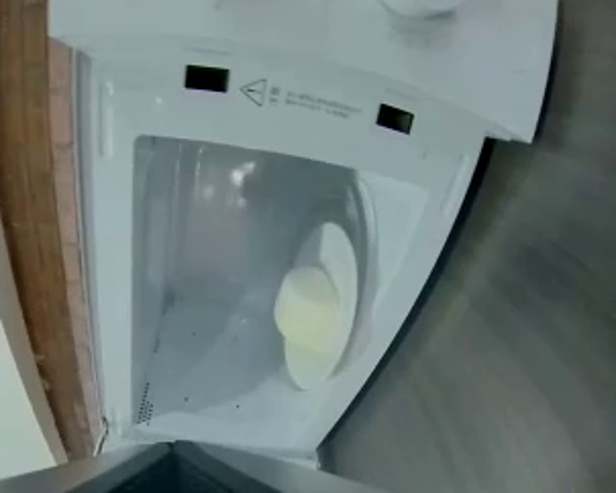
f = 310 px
Operator: Is the pale yellow dish near <317, 302> nearer to the point the photo was taken from than the point at <421, 74>? (yes/no)
Robot: no
Operator: The point at <317, 483> closer than the point at <296, 41>? (yes/no)
Robot: yes
Operator: Can you see whether the point at <194, 74> or the point at <1, 322> is farther from the camera?
Robot: the point at <1, 322>
